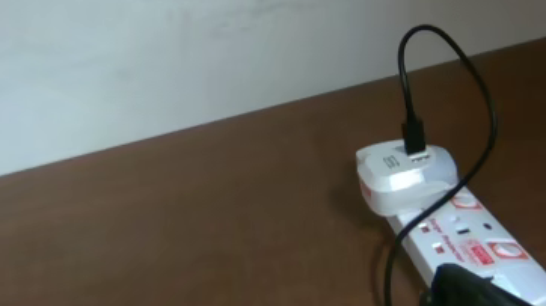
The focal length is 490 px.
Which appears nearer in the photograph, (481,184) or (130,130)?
(481,184)

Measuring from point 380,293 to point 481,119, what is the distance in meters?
0.261

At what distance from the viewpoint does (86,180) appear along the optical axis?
0.585 meters

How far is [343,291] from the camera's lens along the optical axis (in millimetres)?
382

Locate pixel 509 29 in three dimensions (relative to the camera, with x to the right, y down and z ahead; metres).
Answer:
(0.308, -0.166, 0.685)

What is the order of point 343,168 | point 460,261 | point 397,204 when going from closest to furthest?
point 460,261 → point 397,204 → point 343,168

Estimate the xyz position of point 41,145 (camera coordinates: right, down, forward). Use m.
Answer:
(-0.313, -0.009, 0.627)

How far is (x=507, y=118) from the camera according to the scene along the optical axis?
543 mm

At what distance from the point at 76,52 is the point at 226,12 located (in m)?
0.196

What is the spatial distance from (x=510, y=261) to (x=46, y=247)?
405 millimetres

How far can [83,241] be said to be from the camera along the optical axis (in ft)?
1.573

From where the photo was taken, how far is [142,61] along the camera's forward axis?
0.601 metres

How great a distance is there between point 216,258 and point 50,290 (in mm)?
154

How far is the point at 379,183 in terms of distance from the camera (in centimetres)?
39.4

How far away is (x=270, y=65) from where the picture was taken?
0.641m

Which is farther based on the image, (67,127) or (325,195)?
(67,127)

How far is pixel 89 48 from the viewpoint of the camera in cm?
58.0

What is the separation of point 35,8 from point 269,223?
377 millimetres

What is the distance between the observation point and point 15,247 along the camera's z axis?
1.608ft

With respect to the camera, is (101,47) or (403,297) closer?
(403,297)

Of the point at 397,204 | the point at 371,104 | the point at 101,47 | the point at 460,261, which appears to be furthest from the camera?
the point at 371,104

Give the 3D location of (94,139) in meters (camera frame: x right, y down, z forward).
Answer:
(-0.242, -0.017, 0.639)

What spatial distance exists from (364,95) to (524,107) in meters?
0.174
